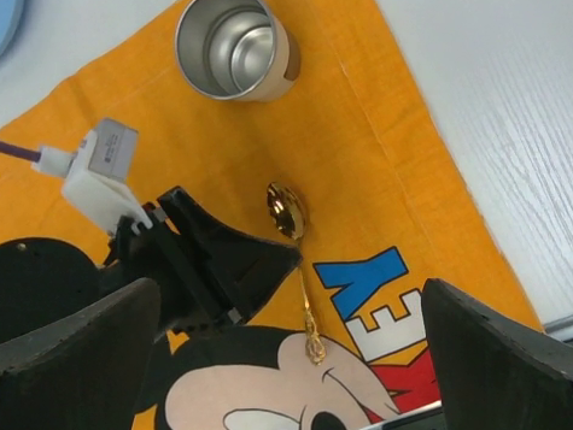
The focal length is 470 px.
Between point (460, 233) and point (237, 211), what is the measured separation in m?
0.193

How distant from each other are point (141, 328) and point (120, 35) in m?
0.392

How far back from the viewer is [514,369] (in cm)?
8.5

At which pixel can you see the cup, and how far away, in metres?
(234, 45), 0.405 metres

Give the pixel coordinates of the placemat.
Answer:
(380, 142)

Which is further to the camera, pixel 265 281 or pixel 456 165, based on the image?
pixel 456 165

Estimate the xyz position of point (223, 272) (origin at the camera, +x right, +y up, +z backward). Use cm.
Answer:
(-4.1, -3.8, -31.0)

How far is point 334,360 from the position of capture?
0.420m

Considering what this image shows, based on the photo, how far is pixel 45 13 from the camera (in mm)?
471

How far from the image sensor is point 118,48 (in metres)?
0.448

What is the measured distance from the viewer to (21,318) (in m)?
0.200

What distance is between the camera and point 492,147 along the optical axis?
360 millimetres

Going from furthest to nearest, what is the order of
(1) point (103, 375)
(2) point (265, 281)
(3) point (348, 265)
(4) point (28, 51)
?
(4) point (28, 51)
(3) point (348, 265)
(2) point (265, 281)
(1) point (103, 375)

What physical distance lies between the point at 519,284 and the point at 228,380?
0.276m

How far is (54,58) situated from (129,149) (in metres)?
0.238

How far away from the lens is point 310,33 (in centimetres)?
39.0

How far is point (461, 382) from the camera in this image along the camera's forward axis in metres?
0.111

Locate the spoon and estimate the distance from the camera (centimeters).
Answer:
(286,211), 39.3 centimeters

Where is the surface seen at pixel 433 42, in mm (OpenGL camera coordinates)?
(114, 134, -364)

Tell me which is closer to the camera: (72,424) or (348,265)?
(72,424)
